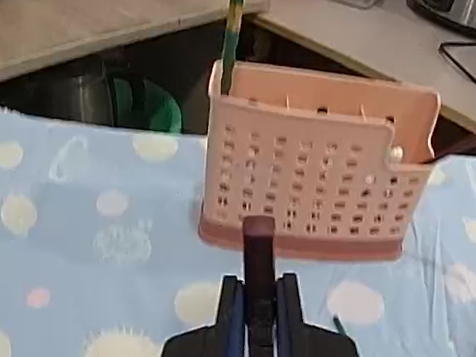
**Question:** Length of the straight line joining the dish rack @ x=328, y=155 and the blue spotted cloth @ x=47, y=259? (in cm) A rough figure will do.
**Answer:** Approximately 24 cm.

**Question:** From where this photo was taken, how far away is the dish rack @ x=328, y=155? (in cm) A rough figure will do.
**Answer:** Approximately 40 cm.

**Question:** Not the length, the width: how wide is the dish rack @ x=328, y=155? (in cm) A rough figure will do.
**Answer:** Approximately 18 cm.

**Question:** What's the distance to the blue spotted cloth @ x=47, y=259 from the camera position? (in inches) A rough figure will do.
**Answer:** Approximately 16 in.

